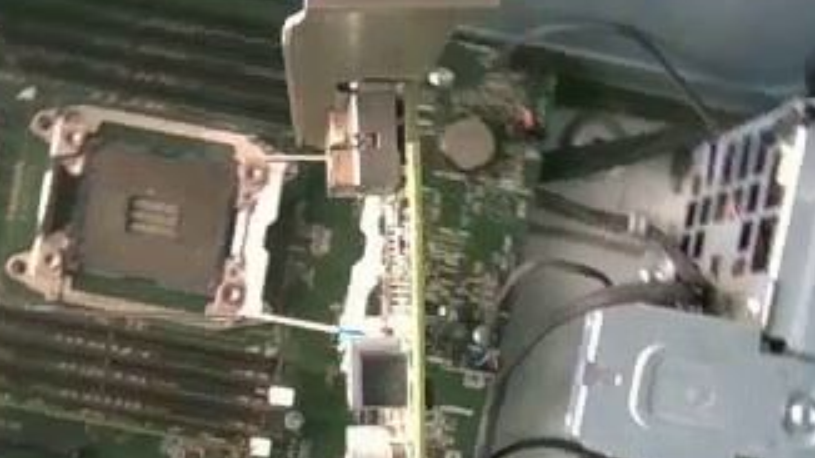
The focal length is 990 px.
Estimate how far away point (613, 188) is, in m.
0.40
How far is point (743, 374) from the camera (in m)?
0.31
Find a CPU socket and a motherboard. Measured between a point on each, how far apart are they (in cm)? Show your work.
CPU socket: pixel (161, 208), depth ≈ 37.8 cm
Motherboard: pixel (38, 304), depth ≈ 37.8 cm
Gap in the image plane ≈ 6.0 cm
Depth gap = 37.8 - 37.8 = 0.0 cm
Straight-line distance = √(gap in the image plane² + depth gap²) = √(6.0² + 0.0²) = 6.0 cm
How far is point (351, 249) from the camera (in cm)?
38.3
